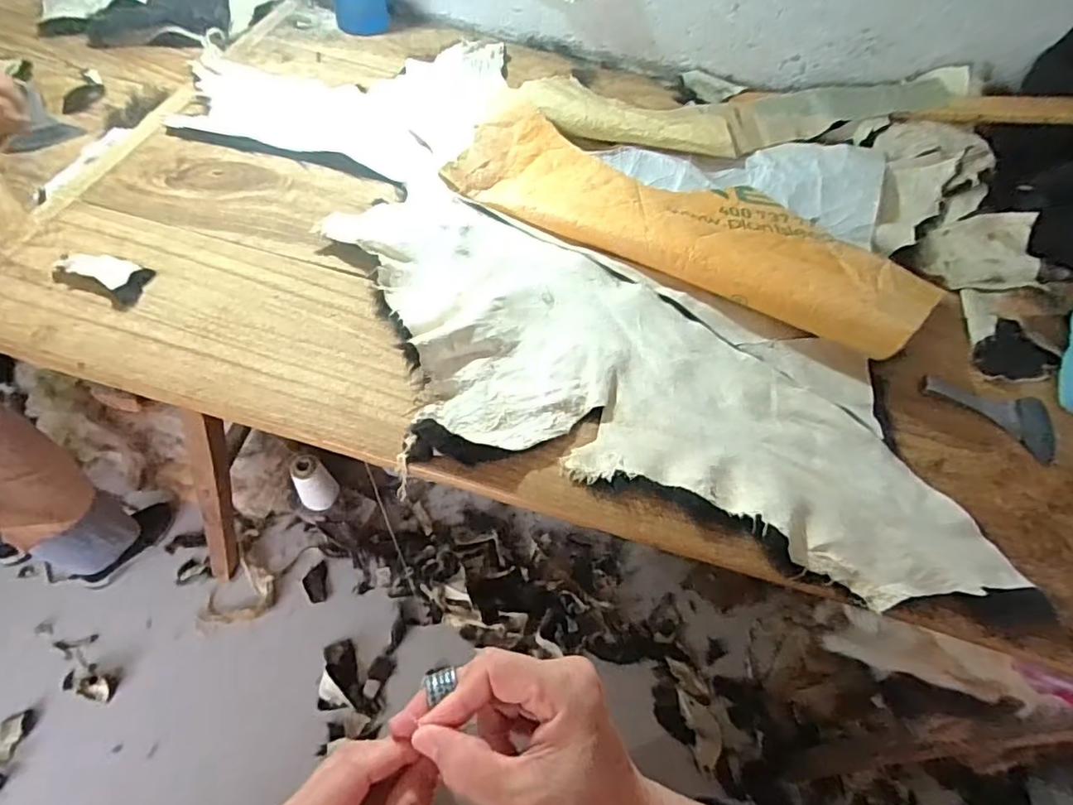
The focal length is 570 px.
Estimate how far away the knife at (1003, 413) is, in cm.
60.7
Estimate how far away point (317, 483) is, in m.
1.325
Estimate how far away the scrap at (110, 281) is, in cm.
60.8
